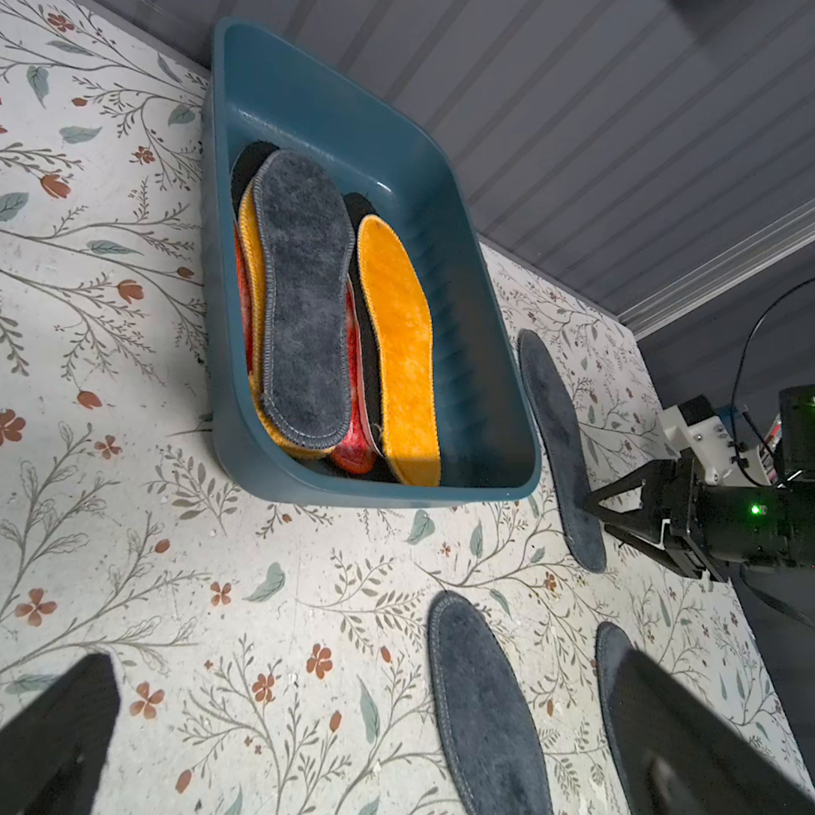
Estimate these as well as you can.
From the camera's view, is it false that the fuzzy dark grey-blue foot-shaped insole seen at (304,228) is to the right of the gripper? Yes
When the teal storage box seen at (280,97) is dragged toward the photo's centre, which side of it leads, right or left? Right
